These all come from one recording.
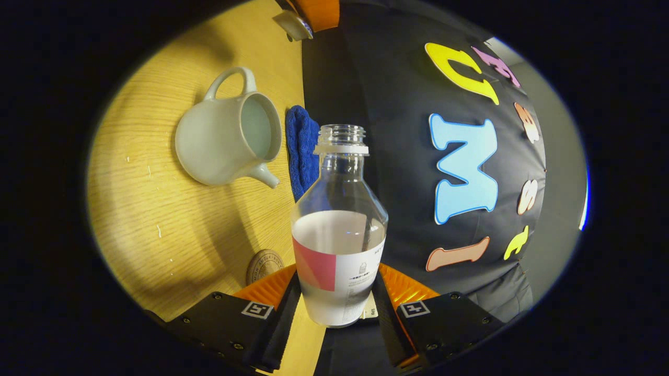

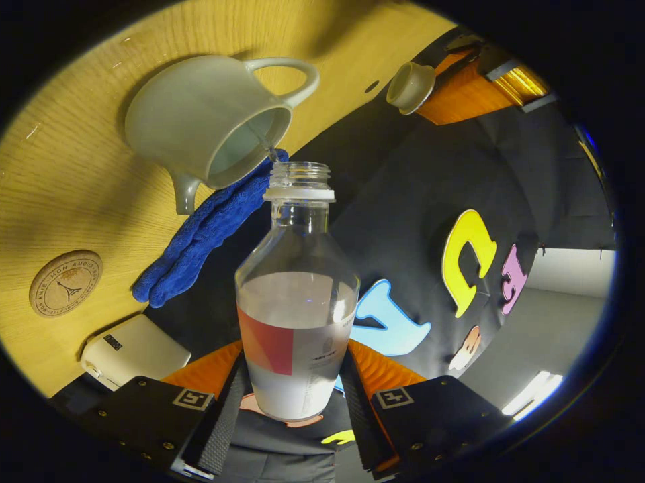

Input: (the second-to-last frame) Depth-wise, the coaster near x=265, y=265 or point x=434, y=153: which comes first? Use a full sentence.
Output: When the coaster near x=265, y=265 and point x=434, y=153 are compared by distance to the camera, the closer is the coaster near x=265, y=265.
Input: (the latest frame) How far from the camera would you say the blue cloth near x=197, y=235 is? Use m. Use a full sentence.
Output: From the lens, the blue cloth near x=197, y=235 is about 0.265 m away.
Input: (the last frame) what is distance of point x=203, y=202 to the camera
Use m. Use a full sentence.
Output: Relative to the camera, point x=203, y=202 sits at a depth of 0.254 m.
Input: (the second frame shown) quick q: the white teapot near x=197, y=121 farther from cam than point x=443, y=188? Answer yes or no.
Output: No
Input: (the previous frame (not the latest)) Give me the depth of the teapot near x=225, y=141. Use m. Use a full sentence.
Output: The camera's distance to the teapot near x=225, y=141 comes out to 0.077 m.
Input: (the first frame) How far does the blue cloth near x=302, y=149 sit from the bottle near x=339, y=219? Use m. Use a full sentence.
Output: From the bottle near x=339, y=219 to the blue cloth near x=302, y=149 it is 0.241 m.
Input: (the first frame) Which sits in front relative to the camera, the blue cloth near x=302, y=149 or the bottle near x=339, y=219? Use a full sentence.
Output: From the camera's viewpoint, the closer of the blue cloth near x=302, y=149 and the bottle near x=339, y=219 is the bottle.
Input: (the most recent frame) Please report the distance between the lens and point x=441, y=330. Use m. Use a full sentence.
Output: Point x=441, y=330 is at a depth of 0.558 m.
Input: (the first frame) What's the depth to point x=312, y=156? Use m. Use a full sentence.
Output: From the lens, point x=312, y=156 is about 0.340 m away.
